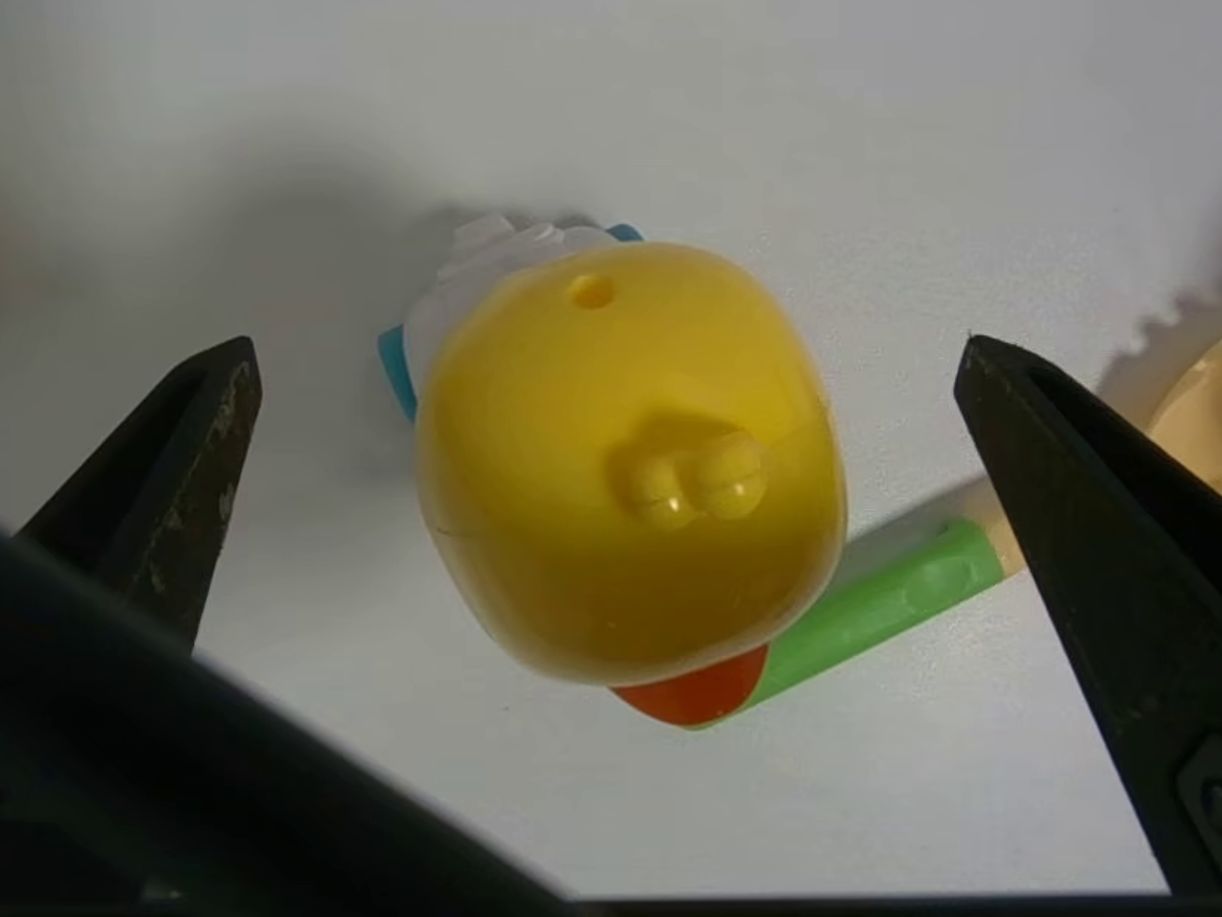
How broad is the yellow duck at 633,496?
About 4.5 cm
